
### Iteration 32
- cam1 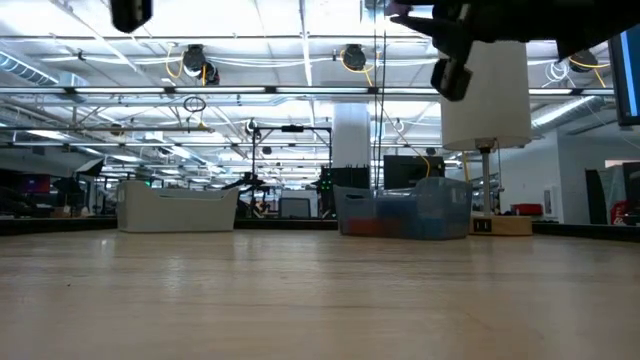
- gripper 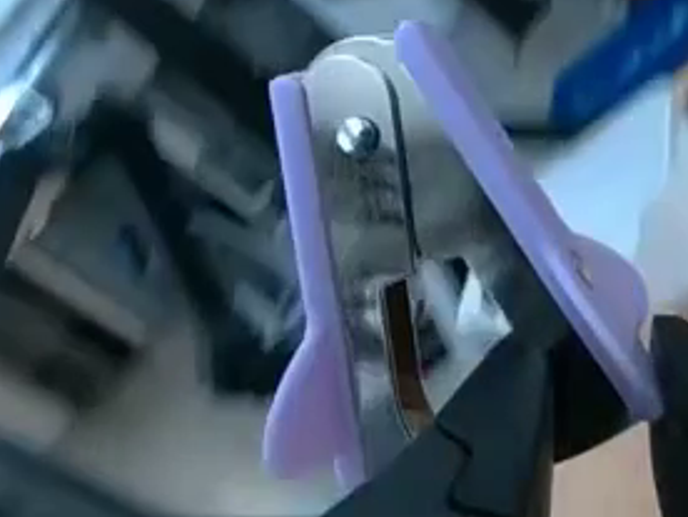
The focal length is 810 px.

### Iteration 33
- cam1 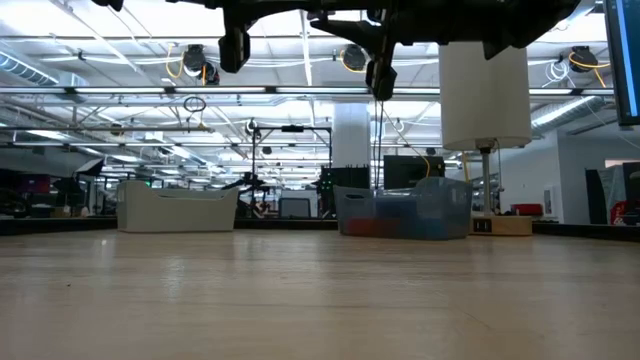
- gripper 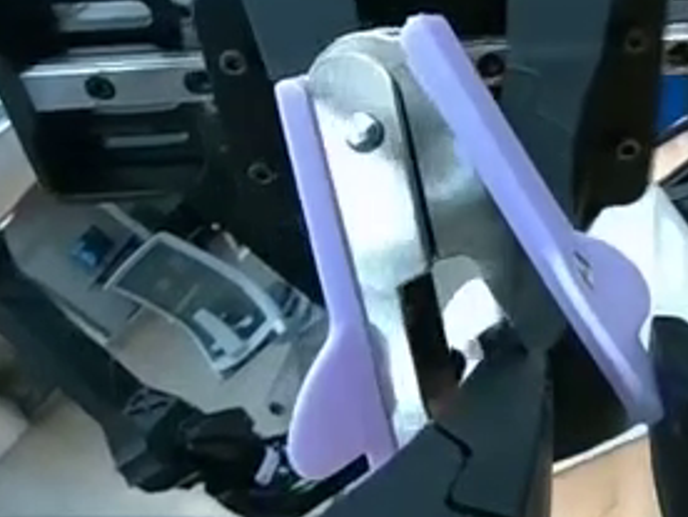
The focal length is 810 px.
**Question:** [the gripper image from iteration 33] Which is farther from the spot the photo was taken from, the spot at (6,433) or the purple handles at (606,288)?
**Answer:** the spot at (6,433)

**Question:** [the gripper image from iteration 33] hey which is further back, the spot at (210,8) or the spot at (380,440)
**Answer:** the spot at (210,8)

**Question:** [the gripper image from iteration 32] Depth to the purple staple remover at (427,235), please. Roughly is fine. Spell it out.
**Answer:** ten centimetres

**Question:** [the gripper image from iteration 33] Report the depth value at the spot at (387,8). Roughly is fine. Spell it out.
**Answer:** sixteen centimetres

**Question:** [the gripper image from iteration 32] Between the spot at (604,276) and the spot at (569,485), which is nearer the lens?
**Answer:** the spot at (604,276)

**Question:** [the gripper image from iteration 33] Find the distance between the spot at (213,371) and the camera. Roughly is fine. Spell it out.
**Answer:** three hundred eighty-three centimetres

